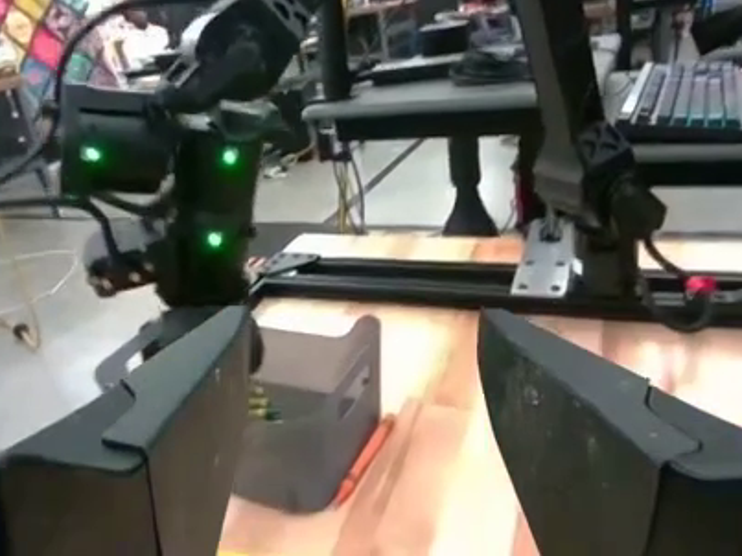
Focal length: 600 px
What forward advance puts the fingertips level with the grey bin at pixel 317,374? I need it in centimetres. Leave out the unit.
33.9
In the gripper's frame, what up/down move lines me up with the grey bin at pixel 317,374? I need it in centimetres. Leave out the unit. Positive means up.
-23.4
